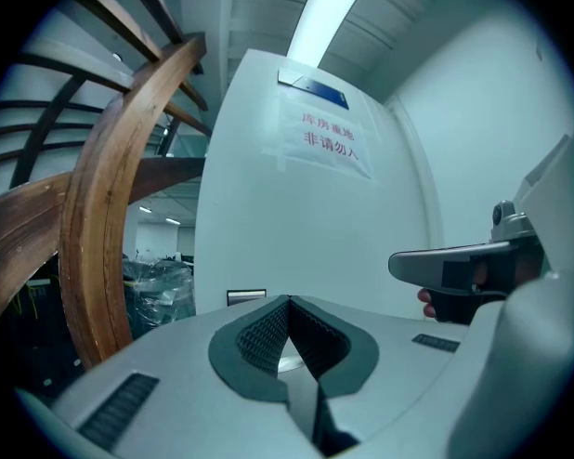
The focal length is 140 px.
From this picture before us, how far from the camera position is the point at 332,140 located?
0.343m

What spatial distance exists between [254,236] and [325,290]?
0.605ft

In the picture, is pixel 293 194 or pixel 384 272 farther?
pixel 384 272

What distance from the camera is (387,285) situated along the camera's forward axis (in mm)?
351

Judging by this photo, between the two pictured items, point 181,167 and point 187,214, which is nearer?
point 181,167

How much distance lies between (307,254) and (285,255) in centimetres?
4.7

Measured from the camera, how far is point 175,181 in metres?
0.764

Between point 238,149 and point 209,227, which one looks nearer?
point 209,227

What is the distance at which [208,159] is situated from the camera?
0.232 metres

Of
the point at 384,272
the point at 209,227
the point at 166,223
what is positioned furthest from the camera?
the point at 166,223

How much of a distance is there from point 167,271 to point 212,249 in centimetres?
84.9

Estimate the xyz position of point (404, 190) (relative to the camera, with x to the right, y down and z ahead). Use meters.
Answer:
(0.465, -0.156, 0.449)

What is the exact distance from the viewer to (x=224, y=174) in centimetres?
24.0

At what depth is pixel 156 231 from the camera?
8.100 feet

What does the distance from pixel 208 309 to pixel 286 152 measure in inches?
13.64

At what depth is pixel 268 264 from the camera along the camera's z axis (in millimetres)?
248

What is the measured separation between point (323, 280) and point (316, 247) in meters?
0.071

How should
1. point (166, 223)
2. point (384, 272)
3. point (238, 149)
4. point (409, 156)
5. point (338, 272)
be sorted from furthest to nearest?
1. point (166, 223)
2. point (409, 156)
3. point (384, 272)
4. point (338, 272)
5. point (238, 149)

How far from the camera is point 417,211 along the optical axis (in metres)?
0.471

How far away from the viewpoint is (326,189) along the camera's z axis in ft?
1.022

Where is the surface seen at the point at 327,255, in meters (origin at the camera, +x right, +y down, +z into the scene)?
(0.086, 0.057, 0.290)

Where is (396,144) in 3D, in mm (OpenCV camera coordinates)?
(509, -396, 496)

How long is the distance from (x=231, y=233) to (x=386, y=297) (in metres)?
0.455
